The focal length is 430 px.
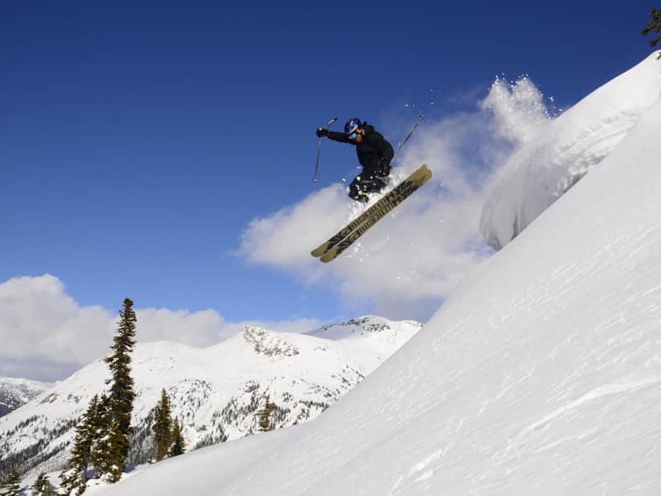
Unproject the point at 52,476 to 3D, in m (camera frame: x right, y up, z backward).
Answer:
(-42.63, -35.18, -67.30)

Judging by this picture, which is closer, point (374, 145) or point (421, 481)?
point (421, 481)

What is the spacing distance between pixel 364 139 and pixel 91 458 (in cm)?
2997

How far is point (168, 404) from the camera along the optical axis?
4807 cm

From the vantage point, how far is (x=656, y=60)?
16754 mm

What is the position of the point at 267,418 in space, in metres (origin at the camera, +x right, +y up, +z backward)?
(-7.11, -19.54, -49.05)

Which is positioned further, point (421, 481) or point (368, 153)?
point (368, 153)

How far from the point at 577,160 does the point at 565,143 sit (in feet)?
2.82

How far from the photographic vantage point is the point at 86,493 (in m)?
27.3

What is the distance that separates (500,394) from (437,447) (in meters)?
0.98

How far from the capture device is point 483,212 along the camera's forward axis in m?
21.8

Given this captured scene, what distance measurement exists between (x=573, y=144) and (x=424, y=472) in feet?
52.9

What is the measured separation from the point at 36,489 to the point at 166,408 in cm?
1405

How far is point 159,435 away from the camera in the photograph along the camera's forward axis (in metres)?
48.3

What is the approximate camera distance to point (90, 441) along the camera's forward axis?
32345 millimetres

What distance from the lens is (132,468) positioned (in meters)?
35.4

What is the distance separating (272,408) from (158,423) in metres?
12.5

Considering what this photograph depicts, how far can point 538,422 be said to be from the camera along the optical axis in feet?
10.8

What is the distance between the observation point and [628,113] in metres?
15.2

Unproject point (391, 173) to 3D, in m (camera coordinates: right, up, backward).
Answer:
(2.40, 2.91, -16.46)
